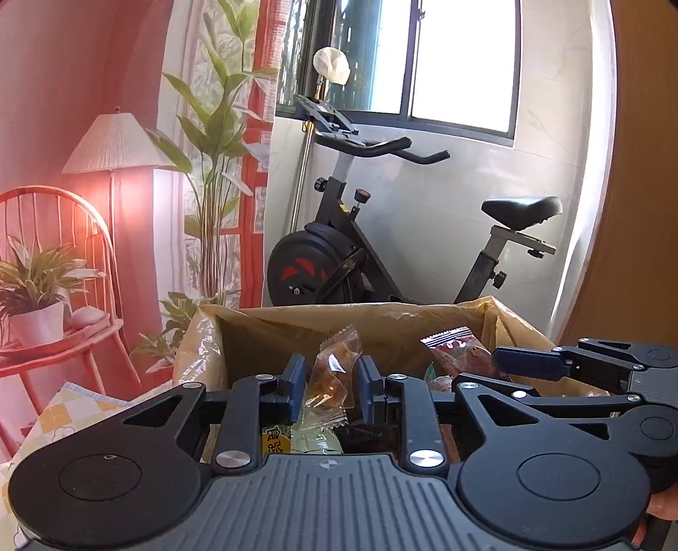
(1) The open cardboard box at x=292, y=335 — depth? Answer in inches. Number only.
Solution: 11.3
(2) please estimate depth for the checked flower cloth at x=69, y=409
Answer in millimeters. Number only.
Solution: 339
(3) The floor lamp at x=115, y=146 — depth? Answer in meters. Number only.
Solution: 0.529
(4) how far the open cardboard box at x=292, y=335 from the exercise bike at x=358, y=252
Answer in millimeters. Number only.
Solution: 860
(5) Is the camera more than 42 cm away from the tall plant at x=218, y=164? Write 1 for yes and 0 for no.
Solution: 1
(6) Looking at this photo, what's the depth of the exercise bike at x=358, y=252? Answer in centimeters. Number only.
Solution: 113.0
